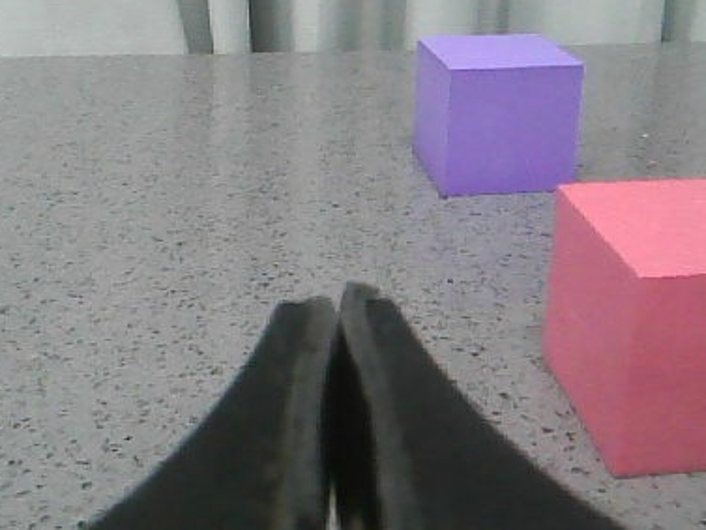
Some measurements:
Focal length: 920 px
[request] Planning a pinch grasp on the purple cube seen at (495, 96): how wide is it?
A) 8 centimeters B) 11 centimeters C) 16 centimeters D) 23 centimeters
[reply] A) 8 centimeters
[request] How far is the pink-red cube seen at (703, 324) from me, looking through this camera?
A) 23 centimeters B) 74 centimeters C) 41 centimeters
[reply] A) 23 centimeters
